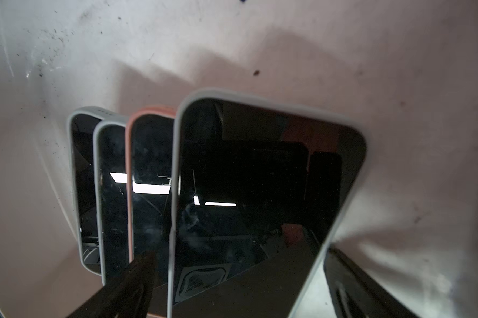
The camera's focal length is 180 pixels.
the phone at pixel x=256, y=190 fingertip range: 40mm
